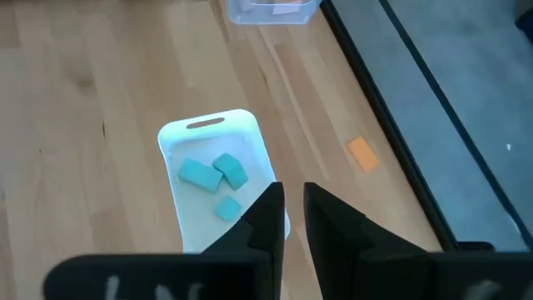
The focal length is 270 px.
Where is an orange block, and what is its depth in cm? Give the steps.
Location: (361, 152)
Endpoints: (353, 140), (373, 168)
Apparent size = √((373 − 353)² + (168 − 140)²) = 34 px
Real size ≈ 6.5 cm
Depth = focal length × real size ÷ apparent size = 270 × 6.5 ÷ 34 = 51.6 cm
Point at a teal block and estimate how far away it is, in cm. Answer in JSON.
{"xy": [228, 207], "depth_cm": 39.9}
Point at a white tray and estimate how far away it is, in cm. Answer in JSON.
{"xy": [204, 137], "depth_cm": 44.3}
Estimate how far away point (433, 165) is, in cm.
159.3
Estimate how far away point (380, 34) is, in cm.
186.3
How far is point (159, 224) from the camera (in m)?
0.40
